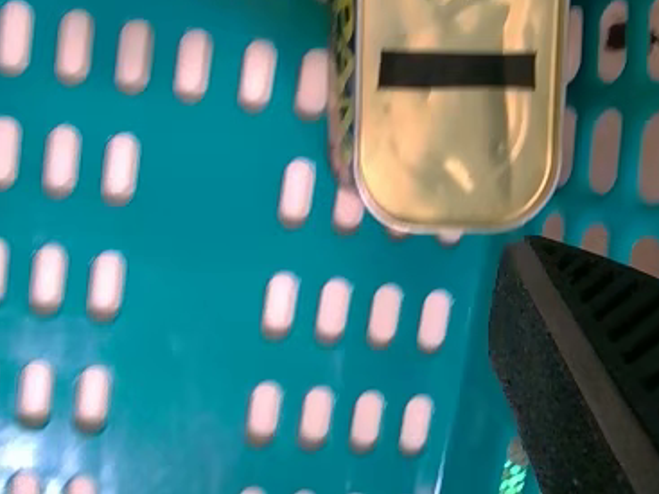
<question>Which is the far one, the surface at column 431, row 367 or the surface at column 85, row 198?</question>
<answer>The surface at column 431, row 367.</answer>
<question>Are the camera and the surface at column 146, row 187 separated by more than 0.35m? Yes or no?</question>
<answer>No.</answer>
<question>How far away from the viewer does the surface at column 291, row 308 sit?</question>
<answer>Roughly 0.231m.</answer>
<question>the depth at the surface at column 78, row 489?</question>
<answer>Roughly 0.228m.</answer>
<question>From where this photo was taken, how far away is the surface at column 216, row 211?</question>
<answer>Roughly 0.219m.</answer>
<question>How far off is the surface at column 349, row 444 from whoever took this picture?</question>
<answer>Roughly 0.244m.</answer>
